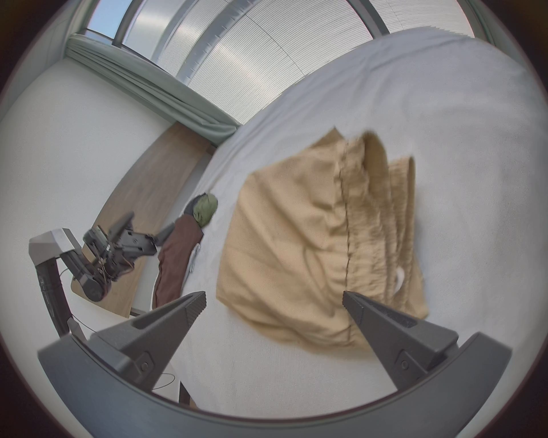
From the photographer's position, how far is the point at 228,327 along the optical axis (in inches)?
7.35

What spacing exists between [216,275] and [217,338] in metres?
0.122

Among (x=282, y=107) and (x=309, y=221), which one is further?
(x=282, y=107)

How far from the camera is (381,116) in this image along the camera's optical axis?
0.535 ft

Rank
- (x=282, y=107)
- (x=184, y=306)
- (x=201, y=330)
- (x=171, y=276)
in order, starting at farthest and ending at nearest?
1. (x=282, y=107)
2. (x=171, y=276)
3. (x=201, y=330)
4. (x=184, y=306)

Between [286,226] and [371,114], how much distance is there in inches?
9.04

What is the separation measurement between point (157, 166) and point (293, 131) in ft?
3.444

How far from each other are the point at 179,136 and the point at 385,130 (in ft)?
4.683

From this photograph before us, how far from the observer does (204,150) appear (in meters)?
1.185

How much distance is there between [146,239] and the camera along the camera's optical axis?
26.2 cm

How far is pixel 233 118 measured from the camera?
1.095 m

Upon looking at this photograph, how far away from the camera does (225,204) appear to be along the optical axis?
409 millimetres

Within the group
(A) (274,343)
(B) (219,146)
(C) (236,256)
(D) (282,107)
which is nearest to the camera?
(A) (274,343)

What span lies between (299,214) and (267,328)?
134mm

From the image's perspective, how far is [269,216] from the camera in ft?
0.597

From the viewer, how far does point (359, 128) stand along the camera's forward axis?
0.185 metres

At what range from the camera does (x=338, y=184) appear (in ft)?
0.409

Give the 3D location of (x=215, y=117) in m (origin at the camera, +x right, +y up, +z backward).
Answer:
(-0.478, 0.846, -1.029)

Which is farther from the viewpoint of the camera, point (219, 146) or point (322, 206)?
point (219, 146)

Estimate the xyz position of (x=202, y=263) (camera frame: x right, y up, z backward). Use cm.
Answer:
(-18.1, -11.4, -34.9)

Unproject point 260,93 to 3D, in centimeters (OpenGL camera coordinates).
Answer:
(-10.0, 98.0, -93.0)

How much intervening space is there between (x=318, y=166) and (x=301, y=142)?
16.3cm

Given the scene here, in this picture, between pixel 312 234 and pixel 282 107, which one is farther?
pixel 282 107
